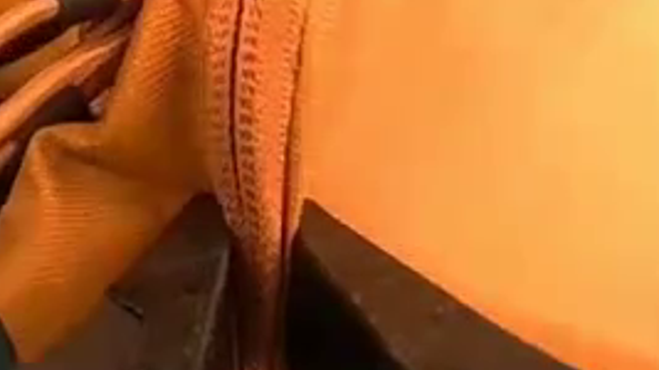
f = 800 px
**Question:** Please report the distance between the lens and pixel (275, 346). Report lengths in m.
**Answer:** Maybe 0.092 m.

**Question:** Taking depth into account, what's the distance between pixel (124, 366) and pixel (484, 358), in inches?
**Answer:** I get 1.1 in.

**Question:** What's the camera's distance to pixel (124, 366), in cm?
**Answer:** It's about 6.1 cm away.

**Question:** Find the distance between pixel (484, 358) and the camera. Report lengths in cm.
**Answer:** It's roughly 6.9 cm from the lens.

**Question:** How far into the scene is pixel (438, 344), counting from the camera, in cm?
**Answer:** Somewhere near 7.0 cm.

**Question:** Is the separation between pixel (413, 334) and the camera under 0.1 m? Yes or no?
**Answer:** yes

